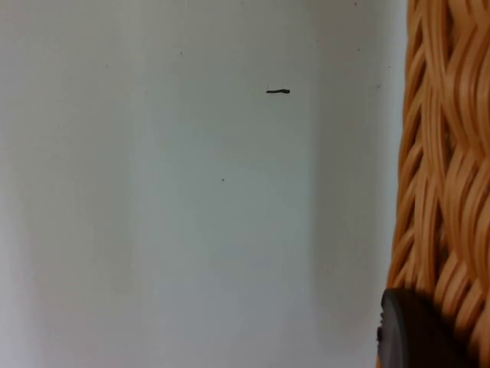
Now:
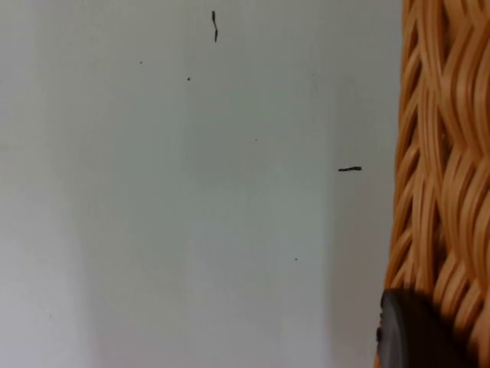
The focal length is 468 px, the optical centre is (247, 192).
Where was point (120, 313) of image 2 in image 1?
[42, 225]
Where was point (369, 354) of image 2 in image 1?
[295, 274]
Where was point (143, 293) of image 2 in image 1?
[66, 206]
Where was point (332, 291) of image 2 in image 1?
[260, 213]
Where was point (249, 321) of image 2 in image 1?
[177, 239]
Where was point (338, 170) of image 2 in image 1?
[266, 92]
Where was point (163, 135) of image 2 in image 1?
[83, 42]
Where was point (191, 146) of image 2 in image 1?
[114, 55]
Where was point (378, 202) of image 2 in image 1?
[306, 126]
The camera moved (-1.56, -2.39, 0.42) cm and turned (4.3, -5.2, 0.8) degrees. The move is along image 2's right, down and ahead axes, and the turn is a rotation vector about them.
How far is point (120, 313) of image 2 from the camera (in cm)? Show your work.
Match in image 1: (42, 225)
Lens distortion: small
Without the rotation = (42, 225) rotated by (-4.3, 5.2, -0.8) degrees = (90, 261)
Parallax in y = 261 − 313 = -52 px
Pixels from centre = 261 − 192 = 69 px
Depth = (focal length × move down − pixels from centre × move ahead) / parallax = (468 × (-2.39) − 69 × 0.42) / (-52) = (-1118.52 − 28.98) / (-52) = -1147.5 / (-52) = 22.1 cm
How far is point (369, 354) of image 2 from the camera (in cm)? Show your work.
Match in image 1: (295, 274)
Lens distortion: small
Without the rotation = (295, 274) rotated by (-4.3, 5.2, -0.8) degrees = (341, 311)
Parallax in y = 311 − 354 = -43 px
Pixels from centre = 311 − 192 = 119 px
Depth = (focal length × move down − pixels from centre × move ahead) / parallax = (468 × (-2.39) − 119 × 0.42) / (-43) = (-1118.52 − 49.98) / (-43) = -1168.5 / (-43) = 27.2 cm
